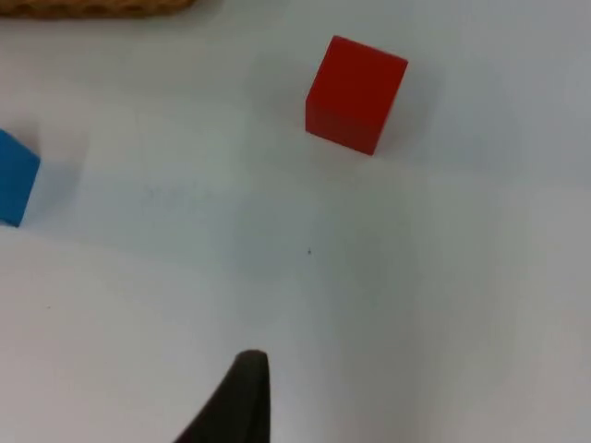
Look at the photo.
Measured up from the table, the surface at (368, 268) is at 0.0 inches.
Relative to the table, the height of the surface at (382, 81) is 1.9 inches.
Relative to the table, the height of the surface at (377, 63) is 1.9 inches.
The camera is 13.9 inches above the table.
